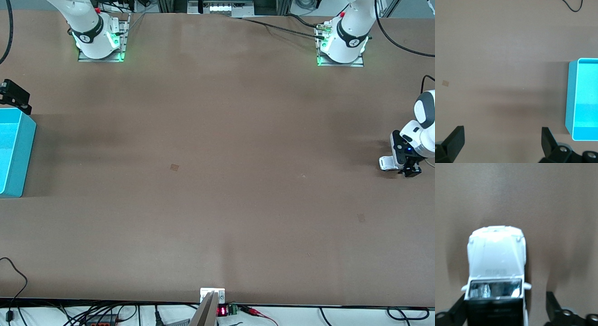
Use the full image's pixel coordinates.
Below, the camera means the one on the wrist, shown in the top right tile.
> dist the point at x=572, y=42 to the point at x=547, y=149? Give it in inches. A rough figure will do. Reply in plain English.
Straight-line distance, the point at x=572, y=42 to the point at x=547, y=149: 21 inches.
> Checking: how far is the bin at x=569, y=98 from my camera right now? Give it in inches. A rough figure will do. Use a full sentence.
Seen from the camera, the bin at x=569, y=98 lies at a depth of 22 inches.
> Say the depth of the point at x=517, y=88. Give it in inches. A rough figure will do. Use a full sentence.
The estimated depth of the point at x=517, y=88 from the camera is 23 inches.
> What's the distance to the point at x=572, y=42 from the camera position? Give it in inches. A rough figure will do. Use a full sentence.
From the lens, the point at x=572, y=42 is about 22 inches away.
> How far away from the viewer does the point at x=449, y=11 sit? Give it in inches. A rough figure will do. Use a full sentence.
The point at x=449, y=11 is at a depth of 22 inches.
> The bin at x=569, y=98 is how far from the point at x=495, y=22? Give it in inches. A rough figure will do. Use a full sentence.
distance from the point at x=495, y=22 to the bin at x=569, y=98 is roughly 18 inches
> What's the range from the camera to the point at x=495, y=22? Give it in inches. A rough figure will do. Use a full sentence.
The camera sees the point at x=495, y=22 at a depth of 22 inches.
> Could you check if the point at x=443, y=30 is closer to the camera than 50 inches?
Yes.
